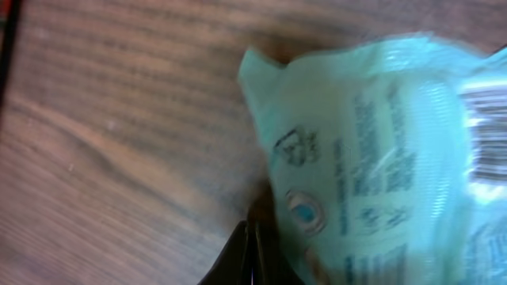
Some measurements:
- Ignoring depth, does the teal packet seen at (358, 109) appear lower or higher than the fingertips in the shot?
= higher
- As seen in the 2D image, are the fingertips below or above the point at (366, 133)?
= below
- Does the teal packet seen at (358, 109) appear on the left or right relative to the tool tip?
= right
